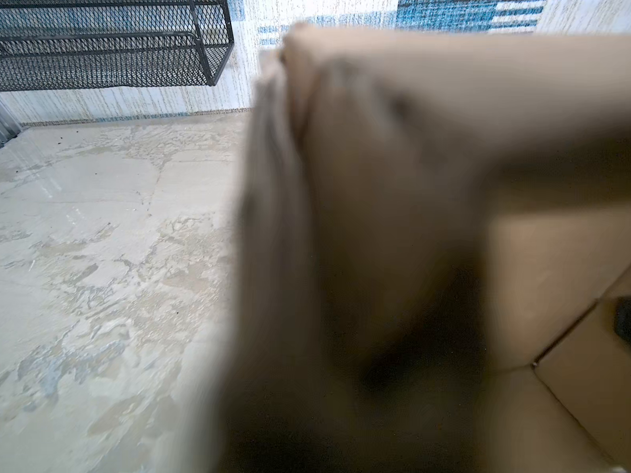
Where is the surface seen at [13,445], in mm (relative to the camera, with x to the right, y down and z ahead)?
(-166, 108, 143)

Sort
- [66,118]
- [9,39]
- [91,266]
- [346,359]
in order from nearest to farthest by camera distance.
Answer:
1. [346,359]
2. [91,266]
3. [9,39]
4. [66,118]

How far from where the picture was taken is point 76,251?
0.231m

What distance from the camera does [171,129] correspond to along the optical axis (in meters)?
0.374

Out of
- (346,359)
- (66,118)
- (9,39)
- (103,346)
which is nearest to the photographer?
(346,359)

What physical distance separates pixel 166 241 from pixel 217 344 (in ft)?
0.366

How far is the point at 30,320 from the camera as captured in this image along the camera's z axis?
0.621 feet

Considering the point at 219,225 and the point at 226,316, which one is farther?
the point at 219,225

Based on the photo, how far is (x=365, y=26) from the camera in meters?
0.378

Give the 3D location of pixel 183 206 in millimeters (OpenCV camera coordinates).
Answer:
(-135, -29, 266)

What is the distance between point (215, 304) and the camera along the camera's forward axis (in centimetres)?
19.6

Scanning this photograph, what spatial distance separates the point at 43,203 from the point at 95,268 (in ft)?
0.440

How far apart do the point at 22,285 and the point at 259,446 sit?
10.60 inches

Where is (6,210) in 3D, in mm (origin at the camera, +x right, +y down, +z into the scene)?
(-329, -26, 269)

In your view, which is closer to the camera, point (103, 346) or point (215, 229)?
point (103, 346)

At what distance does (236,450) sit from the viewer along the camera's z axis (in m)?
0.062

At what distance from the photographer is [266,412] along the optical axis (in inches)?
2.82

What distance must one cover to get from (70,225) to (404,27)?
479mm

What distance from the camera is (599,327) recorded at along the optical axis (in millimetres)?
124

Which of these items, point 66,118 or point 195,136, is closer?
point 195,136

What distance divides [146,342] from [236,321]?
0.060 m

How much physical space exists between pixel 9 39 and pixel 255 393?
0.526 m

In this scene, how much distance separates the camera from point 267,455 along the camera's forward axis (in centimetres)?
6.9
